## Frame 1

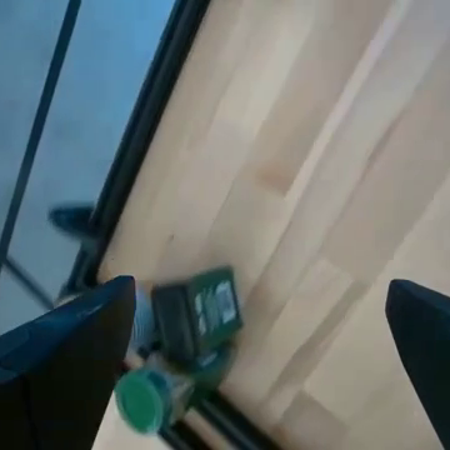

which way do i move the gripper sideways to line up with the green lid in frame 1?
left
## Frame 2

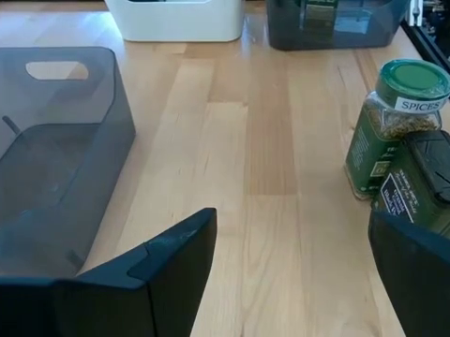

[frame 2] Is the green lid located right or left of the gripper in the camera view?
right
